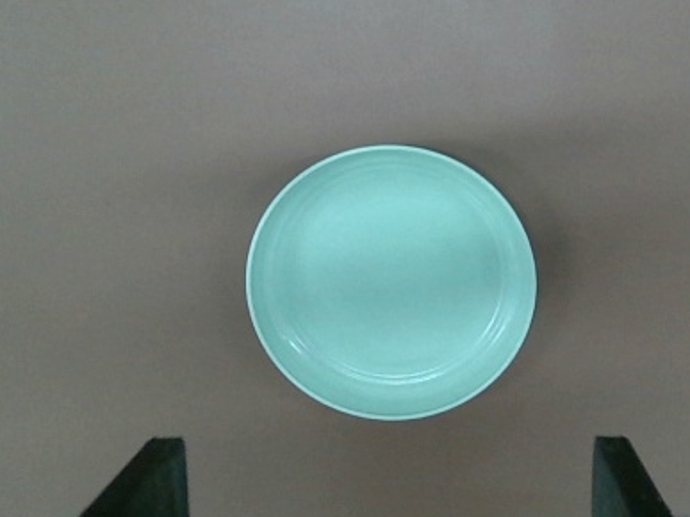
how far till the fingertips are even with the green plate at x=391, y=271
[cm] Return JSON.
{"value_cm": 32.6}
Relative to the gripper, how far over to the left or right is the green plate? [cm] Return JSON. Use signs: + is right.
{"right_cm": -2.1}
